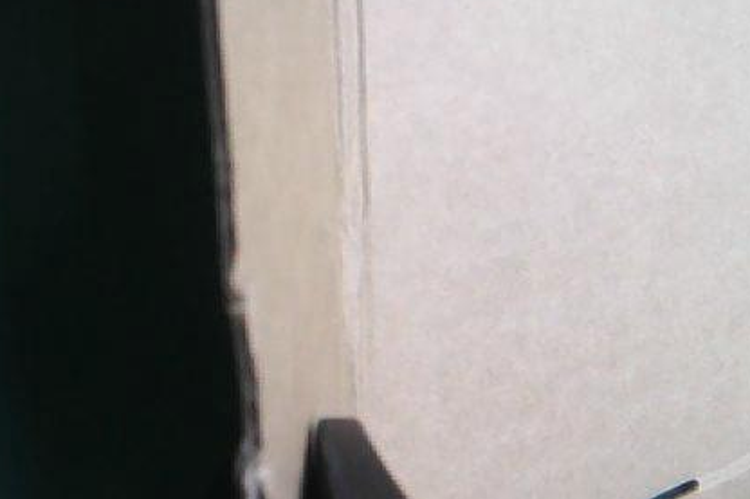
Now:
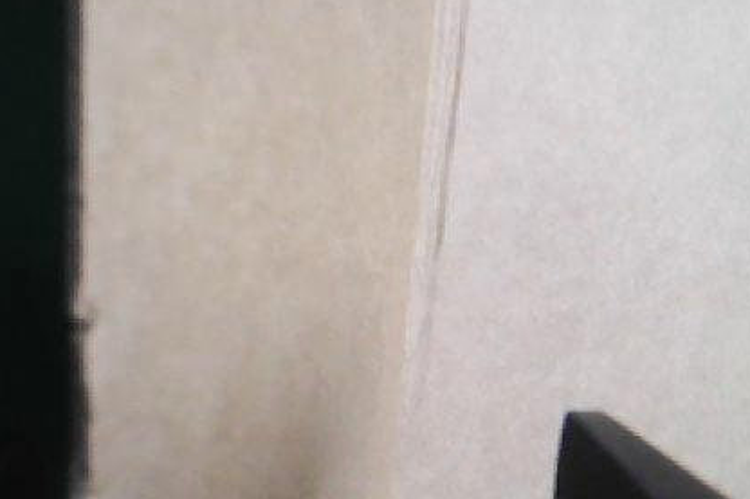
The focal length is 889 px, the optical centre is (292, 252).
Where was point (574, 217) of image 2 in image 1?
[501, 161]
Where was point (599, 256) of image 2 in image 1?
[533, 198]
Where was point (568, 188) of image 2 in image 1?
[491, 133]
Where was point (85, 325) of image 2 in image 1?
moved
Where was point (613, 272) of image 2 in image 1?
[550, 213]
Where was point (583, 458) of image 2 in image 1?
on the gripper
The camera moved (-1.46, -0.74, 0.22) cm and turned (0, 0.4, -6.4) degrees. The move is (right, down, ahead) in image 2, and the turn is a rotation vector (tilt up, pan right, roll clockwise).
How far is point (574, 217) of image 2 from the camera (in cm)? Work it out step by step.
Same point in image 1: (501, 161)
Lens distortion: small
With the camera's turn undone = (501, 161) rotated by (0, -0.4, 6.4) degrees = (503, 185)
Shift in x = 503 − 574 = -71 px
Pixels from centre = 503 − 292 = 211 px
Depth = (focal length × move right − pixels from centre × move ahead) / shift = (889 × (-1.46) − 211 × 0.22) / (-71) = (-1297.94 − 46.42) / (-71) = -1344.36 / (-71) = 18.9 cm
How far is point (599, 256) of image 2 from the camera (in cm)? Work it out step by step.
Same point in image 1: (533, 198)
Lens distortion: small
With the camera's turn undone = (533, 198) rotated by (0, -0.4, 6.4) degrees = (531, 225)
Shift in x = 531 − 599 = -68 px
Pixels from centre = 531 − 292 = 239 px
Depth = (focal length × move right − pixels from centre × move ahead) / shift = (889 × (-1.46) − 239 × 0.22) / (-68) = (-1297.94 − 52.58) / (-68) = -1350.52 / (-68) = 19.9 cm
